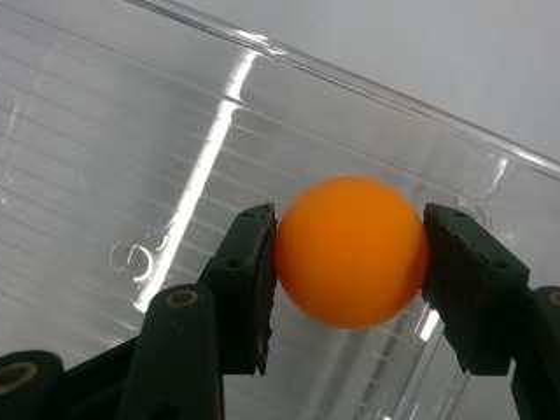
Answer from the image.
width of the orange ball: 3 cm.
